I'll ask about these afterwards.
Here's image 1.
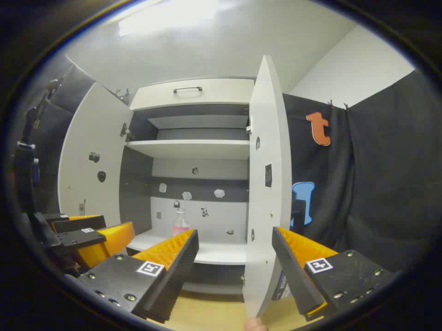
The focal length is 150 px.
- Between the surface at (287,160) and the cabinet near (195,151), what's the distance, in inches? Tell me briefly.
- The distance is about 16.9 inches.
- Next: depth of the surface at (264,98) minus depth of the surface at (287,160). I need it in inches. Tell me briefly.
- The surface at (264,98) sits 3.0 inches further back.
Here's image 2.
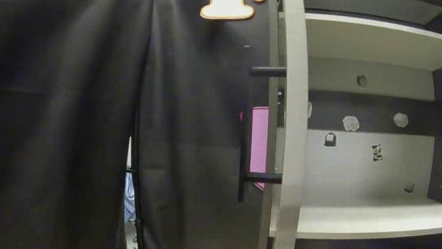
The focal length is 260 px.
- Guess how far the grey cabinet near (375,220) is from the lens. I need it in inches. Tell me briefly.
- Approximately 16.6 inches.
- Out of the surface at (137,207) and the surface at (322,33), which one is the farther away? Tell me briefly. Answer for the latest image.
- The surface at (137,207) is deeper.
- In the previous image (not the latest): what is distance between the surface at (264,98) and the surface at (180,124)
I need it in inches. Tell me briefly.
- 19.5 inches or so.
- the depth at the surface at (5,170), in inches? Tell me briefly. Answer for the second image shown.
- The camera is 13.8 inches from the surface at (5,170).
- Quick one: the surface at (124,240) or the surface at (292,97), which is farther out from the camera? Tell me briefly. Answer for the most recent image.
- That would be the surface at (124,240).
